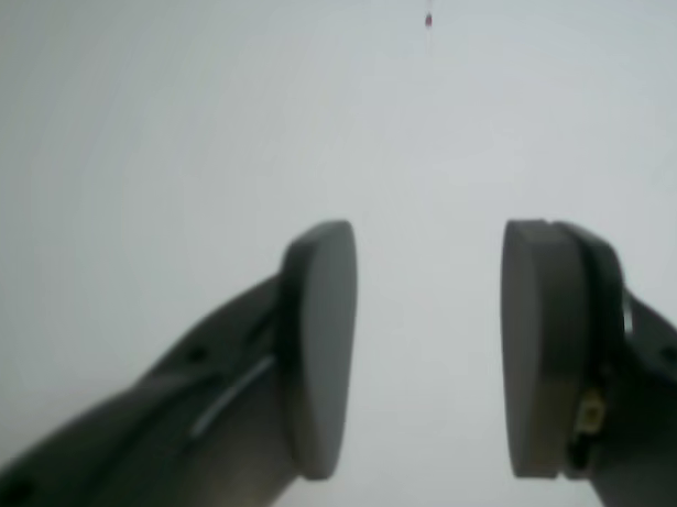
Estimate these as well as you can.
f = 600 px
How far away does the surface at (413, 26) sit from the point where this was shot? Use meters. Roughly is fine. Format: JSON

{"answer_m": 0.22}

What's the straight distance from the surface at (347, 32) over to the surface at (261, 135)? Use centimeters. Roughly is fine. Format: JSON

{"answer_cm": 5}

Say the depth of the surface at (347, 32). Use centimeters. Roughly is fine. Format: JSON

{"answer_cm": 23}

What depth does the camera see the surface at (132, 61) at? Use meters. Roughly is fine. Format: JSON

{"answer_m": 0.25}

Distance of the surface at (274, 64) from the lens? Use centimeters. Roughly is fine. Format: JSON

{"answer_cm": 23}

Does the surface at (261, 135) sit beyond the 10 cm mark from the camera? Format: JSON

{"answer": true}

